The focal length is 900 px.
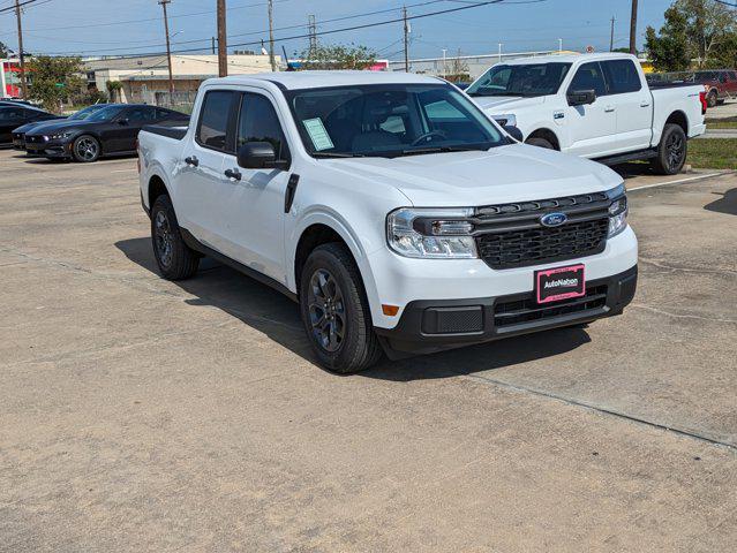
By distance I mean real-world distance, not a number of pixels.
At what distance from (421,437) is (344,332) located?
1.00 m

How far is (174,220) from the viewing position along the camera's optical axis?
7832 mm

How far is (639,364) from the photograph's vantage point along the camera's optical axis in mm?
5426

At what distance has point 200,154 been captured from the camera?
7.15m

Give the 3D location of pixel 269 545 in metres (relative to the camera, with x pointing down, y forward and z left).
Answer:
(1.06, 3.51, 0.39)

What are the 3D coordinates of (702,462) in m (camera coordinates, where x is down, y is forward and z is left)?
(0.84, 4.07, -1.52)

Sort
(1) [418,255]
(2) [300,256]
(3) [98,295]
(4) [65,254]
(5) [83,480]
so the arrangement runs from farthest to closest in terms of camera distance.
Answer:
(4) [65,254] → (3) [98,295] → (2) [300,256] → (1) [418,255] → (5) [83,480]

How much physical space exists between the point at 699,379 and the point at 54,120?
22438 millimetres

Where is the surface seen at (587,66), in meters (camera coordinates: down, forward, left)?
(-3.02, 12.85, -3.14)

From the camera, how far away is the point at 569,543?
11.3 feet

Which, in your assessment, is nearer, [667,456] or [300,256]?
[667,456]

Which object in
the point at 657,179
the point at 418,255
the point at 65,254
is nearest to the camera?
the point at 418,255

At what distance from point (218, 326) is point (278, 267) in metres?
0.87

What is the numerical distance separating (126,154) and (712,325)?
1952cm

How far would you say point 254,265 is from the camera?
6441 millimetres

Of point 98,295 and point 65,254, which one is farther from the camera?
point 65,254

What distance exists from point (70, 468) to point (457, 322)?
210 cm

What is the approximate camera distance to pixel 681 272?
25.3ft

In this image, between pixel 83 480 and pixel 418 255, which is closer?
pixel 83 480

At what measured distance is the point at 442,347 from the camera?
5.01 m

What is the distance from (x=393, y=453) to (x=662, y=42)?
59513 mm

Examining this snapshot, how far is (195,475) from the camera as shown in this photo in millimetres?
4145

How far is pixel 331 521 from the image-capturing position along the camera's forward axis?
145 inches
